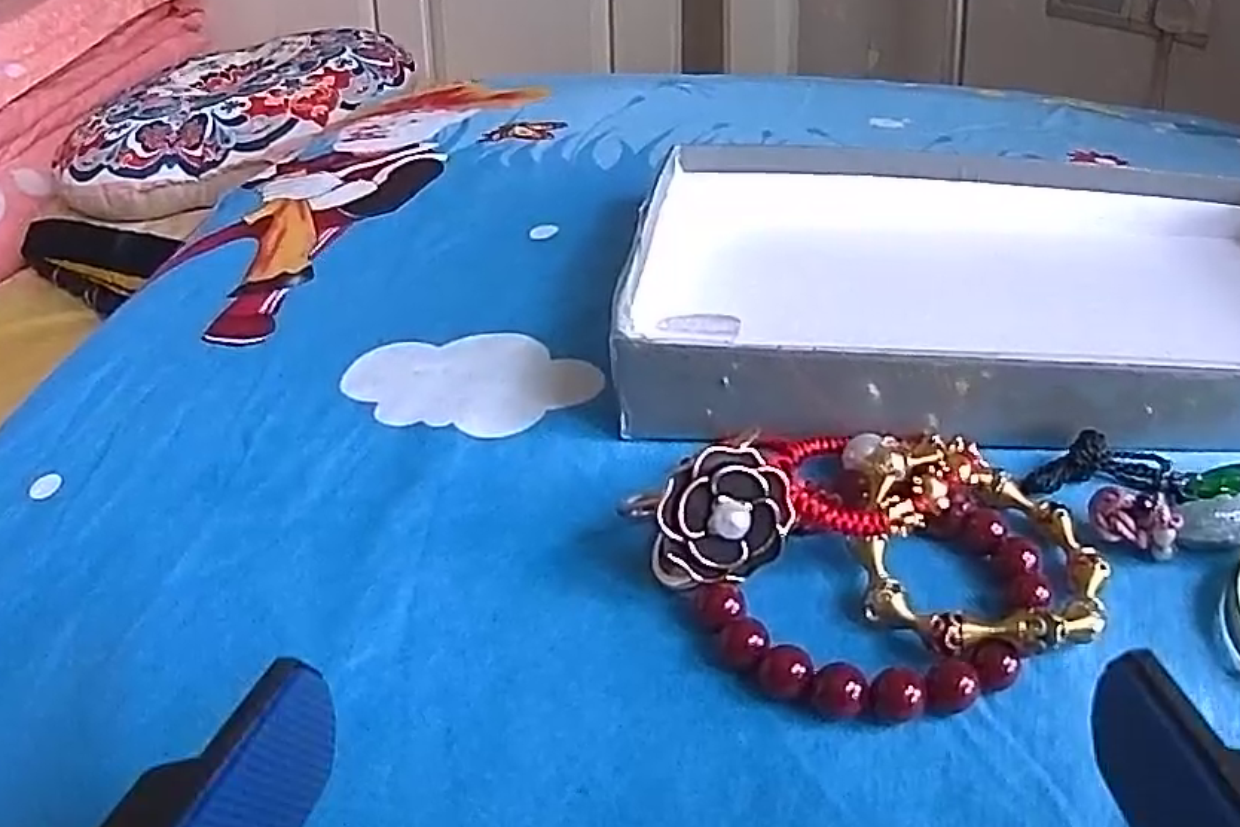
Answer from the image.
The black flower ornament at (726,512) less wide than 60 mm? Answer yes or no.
Yes.

